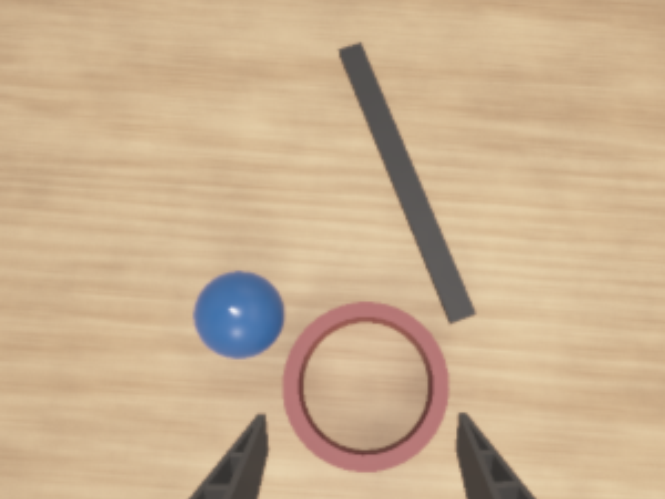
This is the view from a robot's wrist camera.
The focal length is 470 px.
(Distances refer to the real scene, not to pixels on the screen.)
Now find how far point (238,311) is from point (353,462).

Roughly 10 cm

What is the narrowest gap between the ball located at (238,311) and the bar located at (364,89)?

Roughly 9 cm

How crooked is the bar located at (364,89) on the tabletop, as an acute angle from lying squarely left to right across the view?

Roughly 71 deg

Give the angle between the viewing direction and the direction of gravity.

Roughly 18 deg

